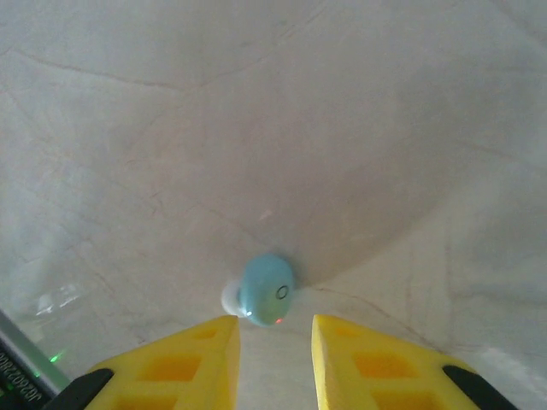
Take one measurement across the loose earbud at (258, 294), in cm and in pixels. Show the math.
Physical size ≈ 2.1 cm
Edge pixels: (248, 320), (274, 253)
Apparent size = sqrt((274 - 248)^2 + (320 - 253)^2) = 72 px
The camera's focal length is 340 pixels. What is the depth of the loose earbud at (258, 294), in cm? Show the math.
Depth = focal length * physical size / apparent size = 340 * 2.1 / 72 = 9.9 cm
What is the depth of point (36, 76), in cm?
13.6
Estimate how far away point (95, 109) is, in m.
0.12
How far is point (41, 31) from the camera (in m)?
0.13
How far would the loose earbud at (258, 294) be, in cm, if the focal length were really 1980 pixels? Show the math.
Depth = focal length * physical size / apparent size = 1980 * 2.1 / 72 = 57.8 cm
